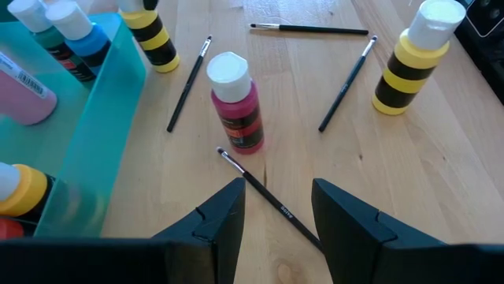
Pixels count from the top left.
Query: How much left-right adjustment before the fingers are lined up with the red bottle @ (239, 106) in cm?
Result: Left 2.1 cm.
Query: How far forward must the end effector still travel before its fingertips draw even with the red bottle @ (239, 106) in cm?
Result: 8.0 cm.
